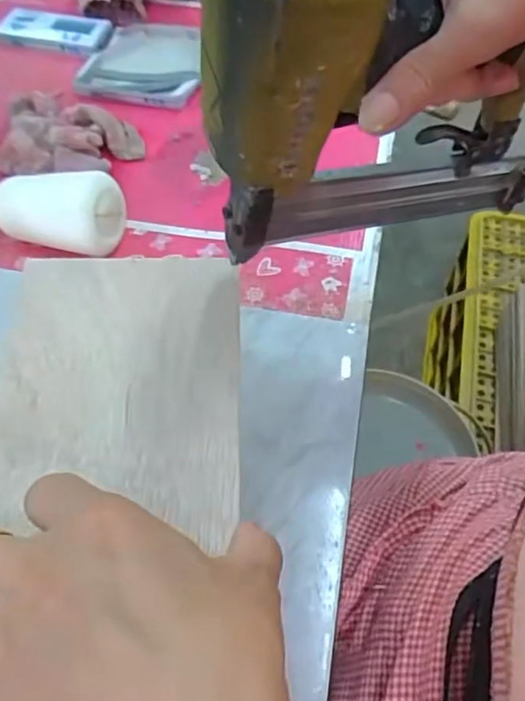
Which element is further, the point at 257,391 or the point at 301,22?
the point at 257,391

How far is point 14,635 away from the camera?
175 mm

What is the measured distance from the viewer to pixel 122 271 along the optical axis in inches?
13.42

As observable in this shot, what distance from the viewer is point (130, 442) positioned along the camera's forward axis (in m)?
0.277

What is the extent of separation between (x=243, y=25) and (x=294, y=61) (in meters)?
0.022

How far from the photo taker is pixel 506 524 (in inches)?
13.05

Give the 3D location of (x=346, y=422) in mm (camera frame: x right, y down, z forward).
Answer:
(56, 49, 389)

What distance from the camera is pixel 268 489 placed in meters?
0.361

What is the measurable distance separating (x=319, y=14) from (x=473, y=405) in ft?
2.389

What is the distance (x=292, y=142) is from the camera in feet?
0.818

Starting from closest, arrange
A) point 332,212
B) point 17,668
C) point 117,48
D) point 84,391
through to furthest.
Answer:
point 17,668 → point 84,391 → point 332,212 → point 117,48

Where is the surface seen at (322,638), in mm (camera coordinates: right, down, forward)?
(33, 157, 314)

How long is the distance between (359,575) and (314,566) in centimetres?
5.9

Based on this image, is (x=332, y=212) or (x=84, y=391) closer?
(x=84, y=391)

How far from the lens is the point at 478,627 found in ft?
0.934

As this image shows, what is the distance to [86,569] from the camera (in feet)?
0.581

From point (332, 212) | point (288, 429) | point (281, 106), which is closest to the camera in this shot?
point (281, 106)

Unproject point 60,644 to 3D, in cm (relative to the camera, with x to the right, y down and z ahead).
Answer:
(-5.7, 8.4, 16.5)

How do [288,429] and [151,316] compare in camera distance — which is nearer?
[151,316]

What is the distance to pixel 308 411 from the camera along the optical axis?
0.396 meters

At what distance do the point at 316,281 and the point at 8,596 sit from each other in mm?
344

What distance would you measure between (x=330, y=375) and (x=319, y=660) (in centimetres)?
18.2
